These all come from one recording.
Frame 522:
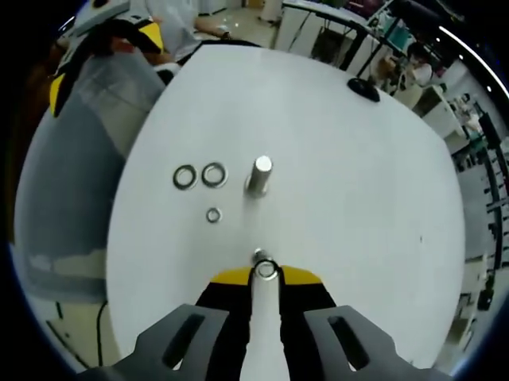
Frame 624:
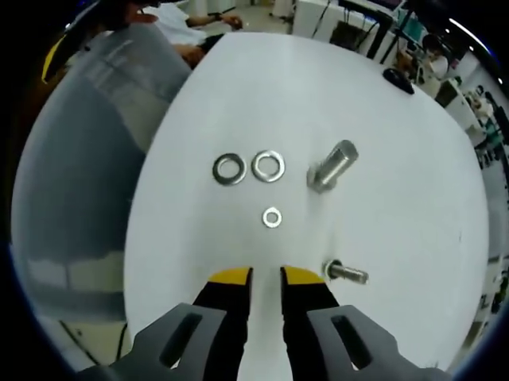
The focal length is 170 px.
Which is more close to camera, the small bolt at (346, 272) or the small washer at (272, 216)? The small bolt.
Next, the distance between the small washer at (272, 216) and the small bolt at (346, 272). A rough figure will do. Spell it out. Nine centimetres.
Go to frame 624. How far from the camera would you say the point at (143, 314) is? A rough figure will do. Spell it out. Twelve centimetres.
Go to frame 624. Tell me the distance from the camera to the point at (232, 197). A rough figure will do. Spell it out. Sixteen centimetres.
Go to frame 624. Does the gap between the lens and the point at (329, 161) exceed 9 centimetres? Yes.
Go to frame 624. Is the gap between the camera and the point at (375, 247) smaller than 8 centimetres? No.
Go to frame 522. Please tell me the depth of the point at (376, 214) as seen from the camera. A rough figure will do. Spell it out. Twenty-three centimetres.
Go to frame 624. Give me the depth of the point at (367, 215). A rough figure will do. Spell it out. Sixteen centimetres.
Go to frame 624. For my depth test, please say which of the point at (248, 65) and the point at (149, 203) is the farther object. The point at (248, 65).
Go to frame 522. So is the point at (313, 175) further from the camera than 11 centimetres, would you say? Yes.
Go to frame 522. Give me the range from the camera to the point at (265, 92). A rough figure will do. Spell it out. Twenty-eight centimetres.
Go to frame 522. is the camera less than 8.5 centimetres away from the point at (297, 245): No.
